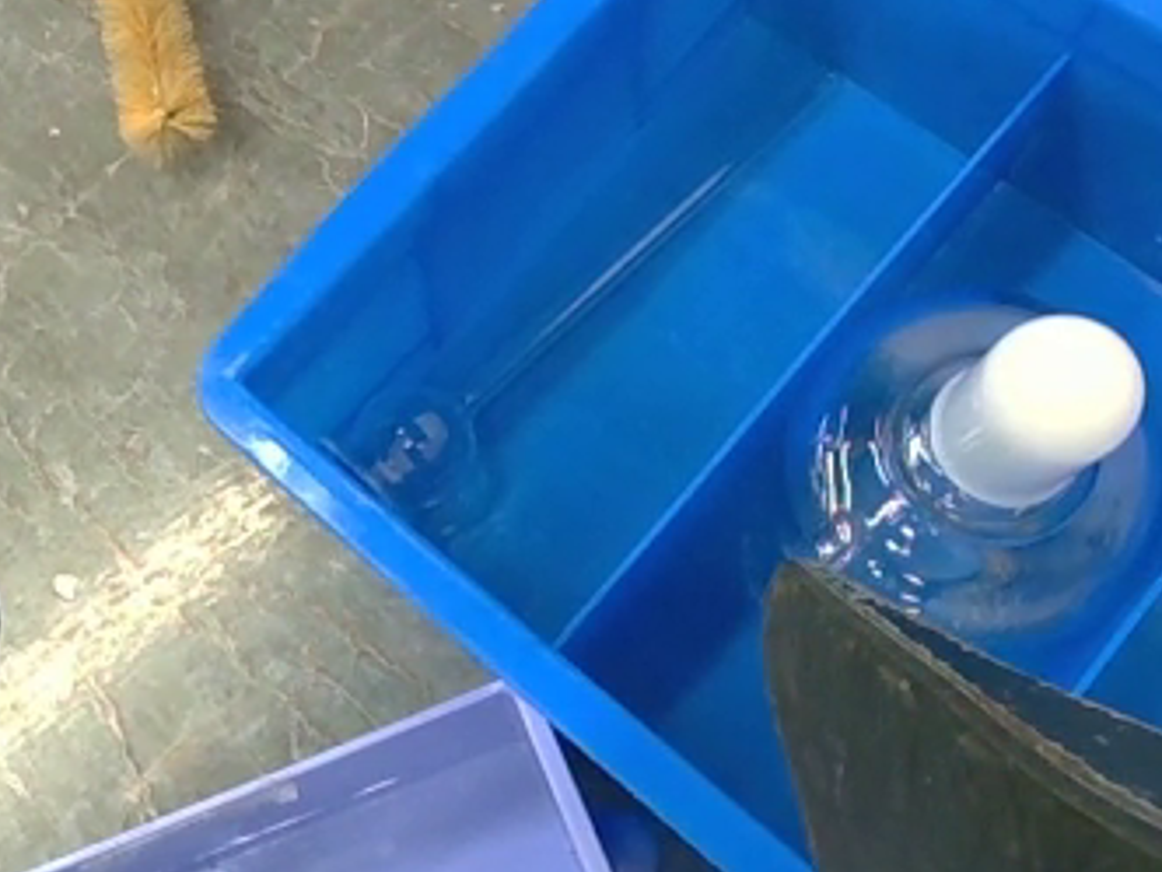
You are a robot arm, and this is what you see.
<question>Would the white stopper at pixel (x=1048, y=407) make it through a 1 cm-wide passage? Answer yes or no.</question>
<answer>No</answer>
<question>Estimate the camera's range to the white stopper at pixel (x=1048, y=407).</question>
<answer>23.5 cm</answer>
